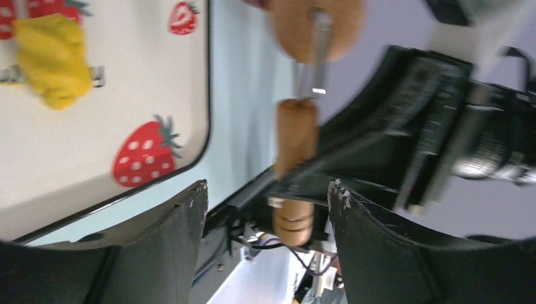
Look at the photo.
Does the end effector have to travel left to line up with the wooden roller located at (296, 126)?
no
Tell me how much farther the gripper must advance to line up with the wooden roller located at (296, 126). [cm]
Still 4.1 cm.
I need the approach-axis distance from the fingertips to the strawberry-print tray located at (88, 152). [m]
Around 0.056 m to go.
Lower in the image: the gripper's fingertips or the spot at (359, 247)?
In the image, the spot at (359, 247) appears lower than the gripper's fingertips.
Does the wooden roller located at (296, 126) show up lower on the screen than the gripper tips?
No.
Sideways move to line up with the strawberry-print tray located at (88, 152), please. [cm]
About 14.2 cm to the left, I think.
